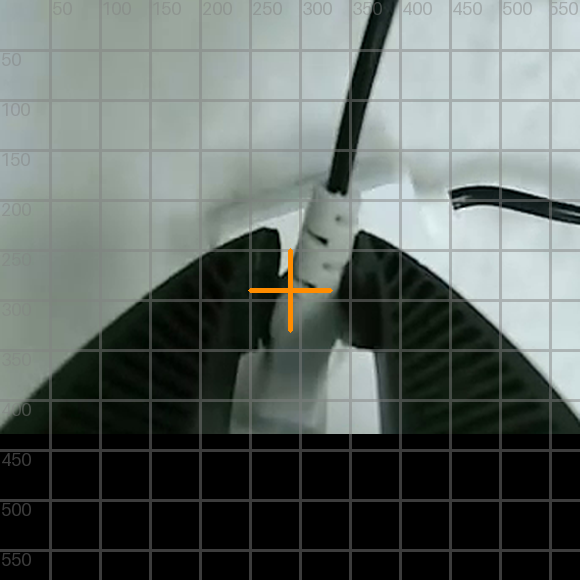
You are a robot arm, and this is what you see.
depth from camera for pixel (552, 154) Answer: Pixel (552, 154) sits about 7.1 in away.
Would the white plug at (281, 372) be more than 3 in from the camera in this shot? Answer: yes
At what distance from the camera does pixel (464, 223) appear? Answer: Looks like 7.4 in.
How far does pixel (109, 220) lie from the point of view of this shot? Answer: Roughly 7.8 in from the viewpoint.
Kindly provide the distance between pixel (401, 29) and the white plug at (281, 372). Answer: It comes to 3.5 in.
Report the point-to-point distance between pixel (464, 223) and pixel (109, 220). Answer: Roughly 3.5 in.
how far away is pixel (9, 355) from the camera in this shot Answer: Approximately 8.3 in.
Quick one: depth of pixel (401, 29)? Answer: Around 7.0 in.
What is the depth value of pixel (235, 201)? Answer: I'd say 7.6 in.
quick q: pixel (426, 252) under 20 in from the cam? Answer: yes
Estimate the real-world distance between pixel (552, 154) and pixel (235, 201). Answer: Somewhere around 3.1 in.
